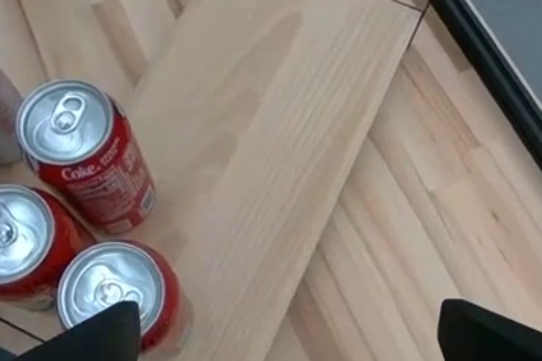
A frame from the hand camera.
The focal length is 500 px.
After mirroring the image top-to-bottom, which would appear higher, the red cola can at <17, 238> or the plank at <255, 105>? the red cola can
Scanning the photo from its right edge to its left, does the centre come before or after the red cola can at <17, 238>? before
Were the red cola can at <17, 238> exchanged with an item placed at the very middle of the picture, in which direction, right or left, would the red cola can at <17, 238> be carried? right
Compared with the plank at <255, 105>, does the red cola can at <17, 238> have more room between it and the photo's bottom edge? no
